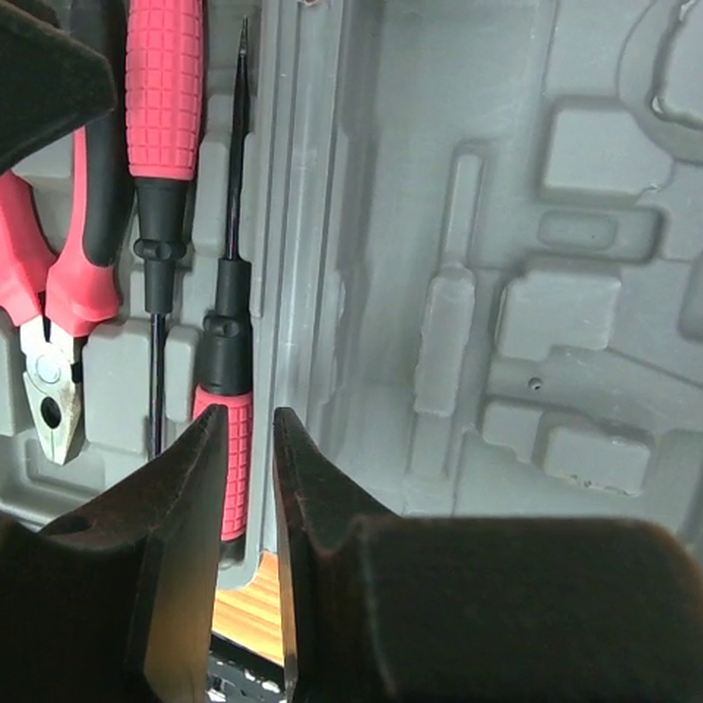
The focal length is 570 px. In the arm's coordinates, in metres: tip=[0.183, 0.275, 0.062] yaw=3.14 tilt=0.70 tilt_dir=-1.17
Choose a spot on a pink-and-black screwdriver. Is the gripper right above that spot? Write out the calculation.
Pink-and-black screwdriver: at (166, 28)
Spot straight below the gripper: (283, 390)
Error right in the picture ≈ -0.032 m
Error up in the picture ≈ 0.104 m
Picture right, in the arm's axes = (cos(yaw), sin(yaw)) = (cos(3.14), sin(3.14)) = (-1.000, 0.002)
Picture up, in the arm's axes = (-sin(yaw), cos(yaw)) = (-0.002, -1.000)
Move = error right × picture right + error up × picture up = -0.032 × (-1.000, 0.002) + 0.104 × (-0.002, -1.000) = (0.032, -0.104) m
New position = tip + move = (0.183, 0.275) + (0.032, -0.104) = (0.215, 0.171) m
Distance to move = √(0.032² + (-0.104)²) = 0.109 m
Lined up (within 0.02 m)? 0.109 ≥ 0.02, so no
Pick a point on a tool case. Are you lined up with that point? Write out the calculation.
Tool case: at (494, 235)
Spot straight below the gripper: (283, 390)
Error right in the picture ≈ 0.058 m
Error up in the picture ≈ 0.047 m
Picture right, in the arm's axes = (cos(yaw), sin(yaw)) = (cos(3.14), sin(3.14)) = (-1.000, 0.002)
Picture up, in the arm's axes = (-sin(yaw), cos(yaw)) = (-0.002, -1.000)
Move = error right × picture right + error up × picture up = 0.058 × (-1.000, 0.002) + 0.047 × (-0.002, -1.000) = (-0.058, -0.047) m
New position = tip + move = (0.183, 0.275) + (-0.058, -0.047) = (0.125, 0.228) m
Distance to move = √((-0.058)² + (-0.047)²) = 0.075 m
Lined up (within 0.02 m)? 0.075 ≥ 0.02, so no
